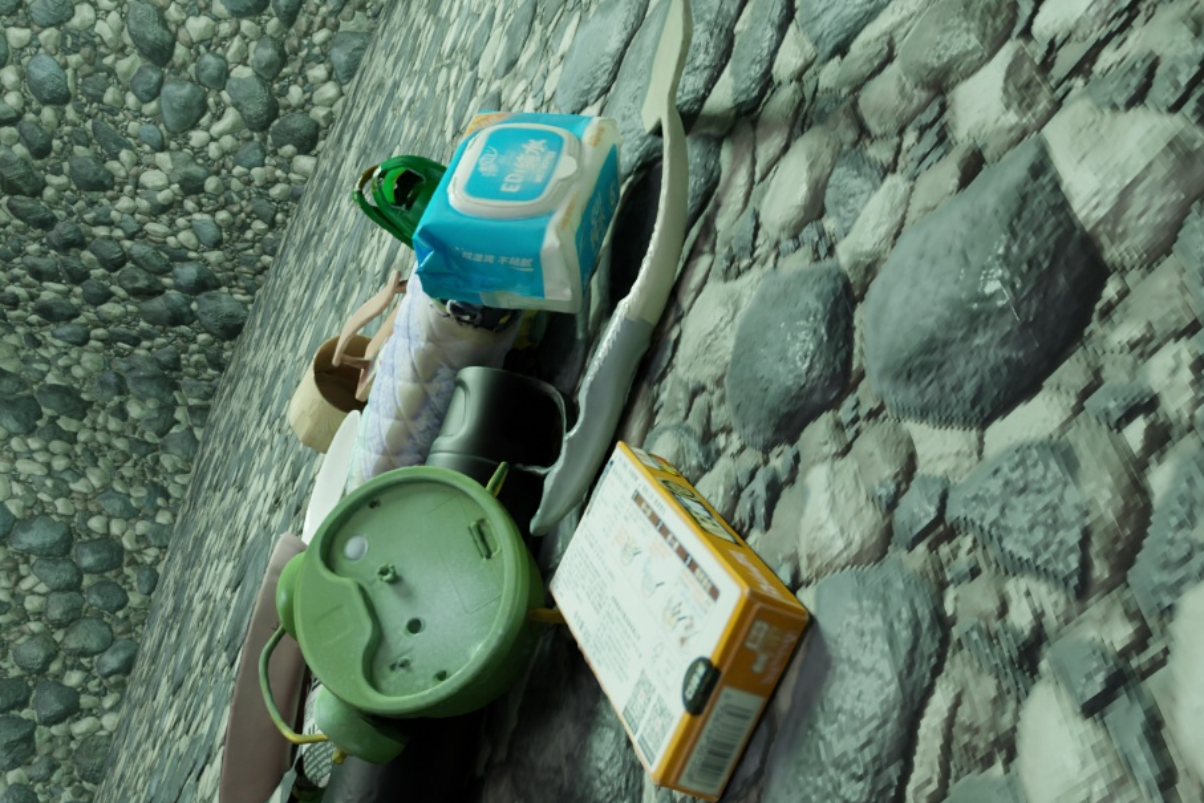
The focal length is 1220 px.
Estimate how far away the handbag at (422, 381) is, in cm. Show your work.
Endpoints: (426, 293), (349, 490)
Actual size ≈ 13.6 cm
Apparent size = √((426 - 349)² + (490 - 293)²) = 212 px
Distance = focal length · actual size / apparent size = 1220 · 13.6 / 212 = 78.3 cm
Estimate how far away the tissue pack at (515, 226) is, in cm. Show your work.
Endpoints: (420, 216), (614, 215)
Actual size ≈ 10.8 cm
Apparent size = √((614 - 420)² + (216 - 215)²) = 194 px
Distance = focal length · actual size / apparent size = 1220 · 10.8 / 194 = 67.9 cm
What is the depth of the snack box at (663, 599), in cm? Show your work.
Endpoints: (621, 443), (718, 800)
Actual size ≈ 14.1 cm
Apparent size = √((718 - 621)² + (800 - 443)²) = 370 px
Distance = focal length · actual size / apparent size = 1220 · 14.1 / 370 = 46.5 cm
